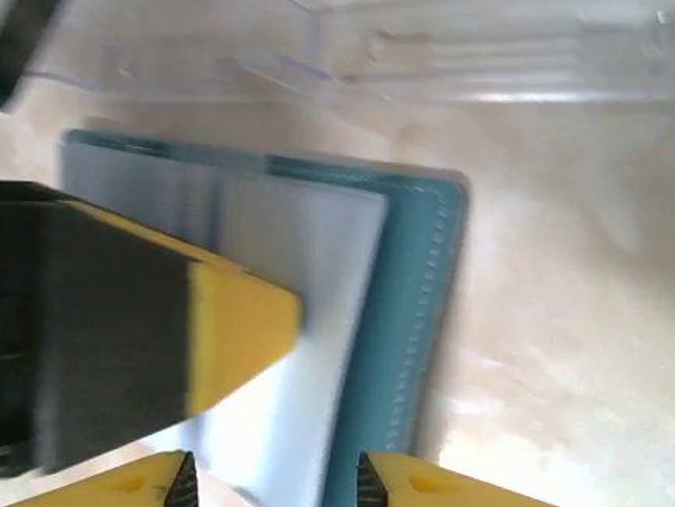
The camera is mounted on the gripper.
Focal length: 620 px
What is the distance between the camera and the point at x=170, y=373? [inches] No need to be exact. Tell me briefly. Looking through the camera, the point at x=170, y=373 is about 5 in away.
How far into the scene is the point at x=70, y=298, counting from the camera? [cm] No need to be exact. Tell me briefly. Relative to the camera, the point at x=70, y=298 sits at a depth of 12 cm.
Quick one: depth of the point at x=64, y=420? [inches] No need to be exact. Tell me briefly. Looking through the camera, the point at x=64, y=420 is about 5 in away.
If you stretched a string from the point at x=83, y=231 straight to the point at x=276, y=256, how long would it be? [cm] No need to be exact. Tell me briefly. The point at x=83, y=231 and the point at x=276, y=256 are 6 cm apart.
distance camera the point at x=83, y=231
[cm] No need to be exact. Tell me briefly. The point at x=83, y=231 lies at roughly 12 cm from the camera.
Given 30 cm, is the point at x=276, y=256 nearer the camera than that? Yes
